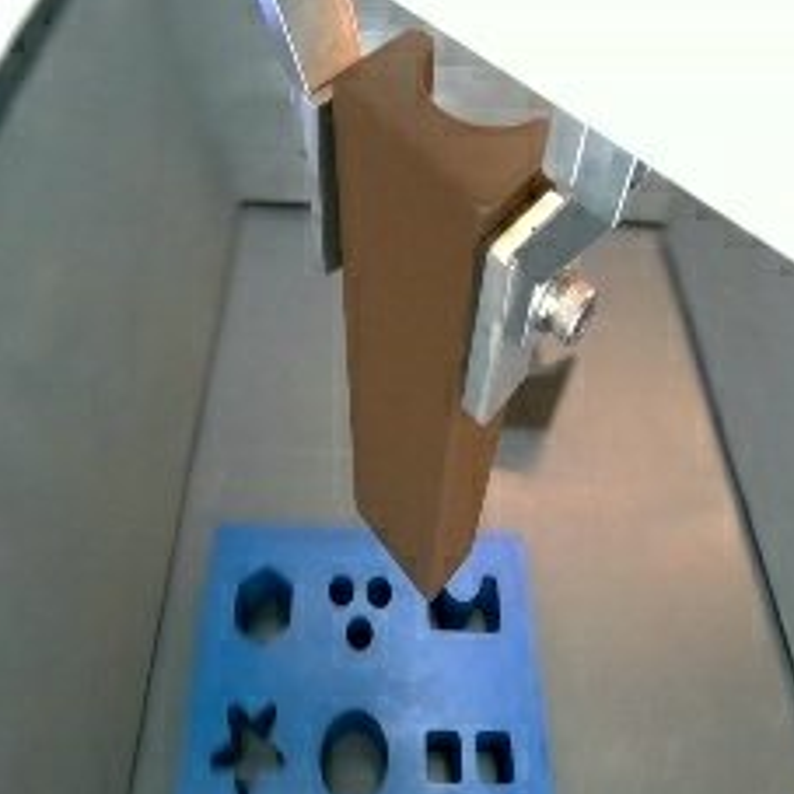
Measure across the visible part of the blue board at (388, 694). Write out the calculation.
Actual size ≈ 22.6 cm
Opposite edges: (194, 694), (540, 694)
Size in the image = 540 - 194 = 346 px
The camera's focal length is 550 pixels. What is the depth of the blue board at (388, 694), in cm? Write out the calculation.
Depth = focal length × actual size / size in the image = 550 × 22.6 / 346 = 35.9 cm
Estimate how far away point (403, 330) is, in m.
0.153
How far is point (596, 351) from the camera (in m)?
0.559
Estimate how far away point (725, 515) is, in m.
0.480
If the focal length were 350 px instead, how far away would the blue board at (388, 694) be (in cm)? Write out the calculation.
Depth = focal length × actual size / size in the image = 350 × 22.6 / 346 = 22.9 cm
